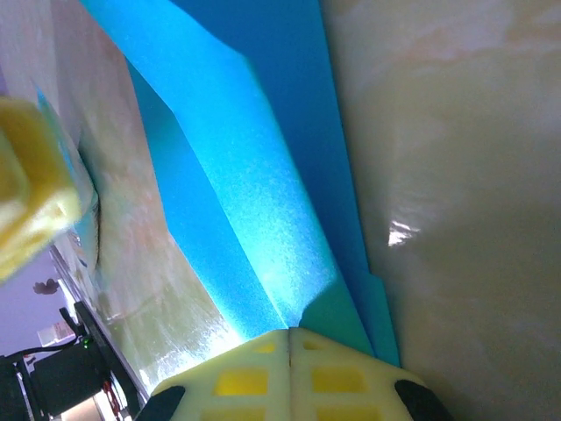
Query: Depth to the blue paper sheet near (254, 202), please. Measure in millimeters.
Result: 84mm
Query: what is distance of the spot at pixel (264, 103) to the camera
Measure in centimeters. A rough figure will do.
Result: 7cm
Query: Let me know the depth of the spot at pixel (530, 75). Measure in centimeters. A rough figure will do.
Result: 4cm
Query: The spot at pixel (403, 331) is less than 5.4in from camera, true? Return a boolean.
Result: True
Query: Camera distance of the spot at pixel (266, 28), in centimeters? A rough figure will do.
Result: 6cm
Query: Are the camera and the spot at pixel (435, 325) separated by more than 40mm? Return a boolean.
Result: True
